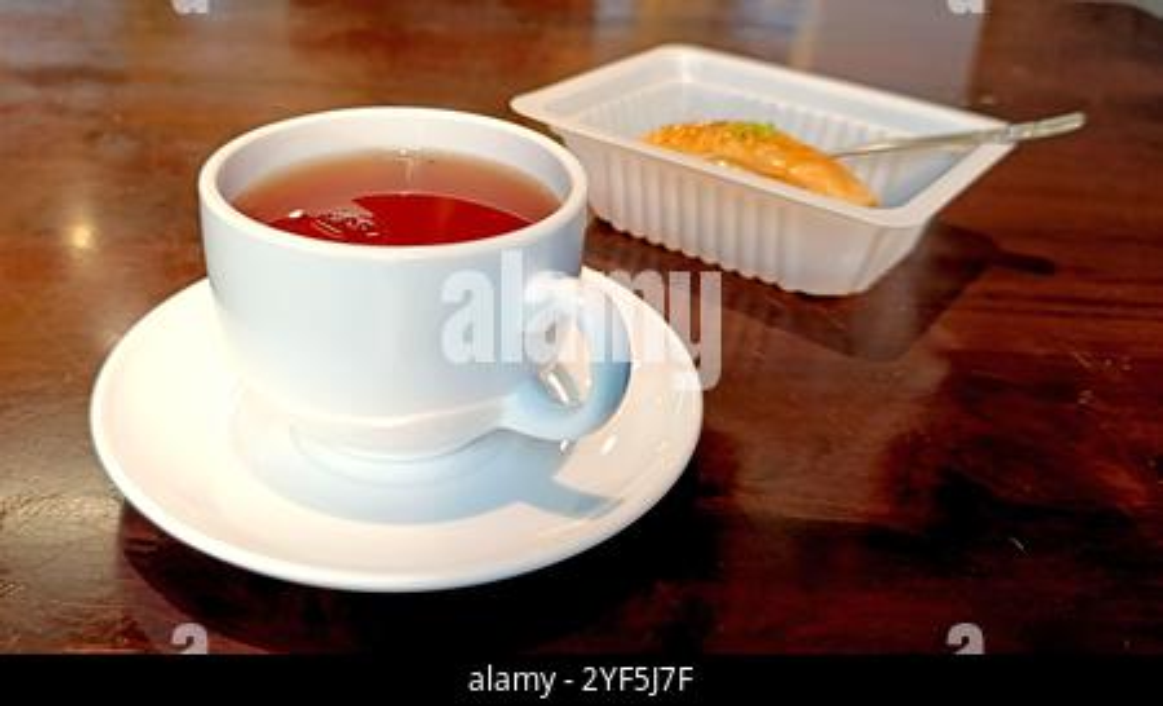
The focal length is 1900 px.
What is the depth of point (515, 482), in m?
0.457
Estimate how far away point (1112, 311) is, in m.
0.578
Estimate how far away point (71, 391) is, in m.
0.499
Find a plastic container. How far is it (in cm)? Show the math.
Pixel: (750, 200)
Endpoints: (513, 107), (962, 190)
Apparent size = √((962 - 513)² + (190 - 107)²) = 457 px
Physical size ≈ 14.5 cm
Distance from the camera = focal length × physical size / apparent size = 1900 × 14.5 / 457 = 60.3 cm
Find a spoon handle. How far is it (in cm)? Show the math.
Pixel: (973, 138)
Endpoints: (830, 153), (1084, 122)
Apparent size = √((1084 - 830)² + (153 - 122)²) = 256 px
Physical size ≈ 8.3 cm
Distance from the camera = focal length × physical size / apparent size = 1900 × 8.3 / 256 = 61.6 cm
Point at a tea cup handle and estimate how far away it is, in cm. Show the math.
Pixel: (603, 365)
Endpoints: (554, 438), (595, 288)
Apparent size = √((595 - 554)² + (438 - 288)²) = 156 px
Physical size ≈ 3.6 cm
Distance from the camera = focal length × physical size / apparent size = 1900 × 3.6 / 156 = 43.8 cm
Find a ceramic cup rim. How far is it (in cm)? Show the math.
Pixel: (391, 252)
Endpoints: (200, 184), (582, 190)
Apparent size = √((582 - 200)² + (190 - 184)²) = 382 px
Physical size ≈ 8.9 cm
Distance from the camera = focal length × physical size / apparent size = 1900 × 8.9 / 382 = 44.3 cm
